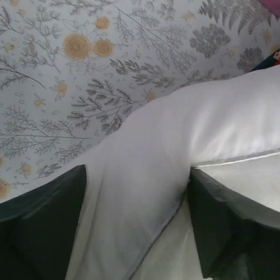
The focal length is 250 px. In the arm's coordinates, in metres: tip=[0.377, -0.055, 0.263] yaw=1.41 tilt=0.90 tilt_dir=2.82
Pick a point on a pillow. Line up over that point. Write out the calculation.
Pillow: at (263, 111)
Where the gripper would land: (134, 174)
Offset right in the picture ≈ 0.084 m
Offset up in the picture ≈ 0.040 m
Picture right, in the arm's axes = (cos(yaw), sin(yaw)) = (cos(1.41), sin(1.41)) = (0.160, 0.987)
Picture up, in the arm's axes = (-sin(yaw), cos(yaw)) = (-0.987, 0.160)
Move = offset right × picture right + offset up × picture up = 0.084 × (0.160, 0.987) + 0.040 × (-0.987, 0.160) = (-0.026, 0.089) m
New position = tip + move = (0.377, -0.055) + (-0.026, 0.089) = (0.351, 0.034) m
Distance to move = √((-0.026)² + 0.089²) = 0.093 m
Already lined up (within 0.02 m)? 0.093 ≥ 0.02, so no
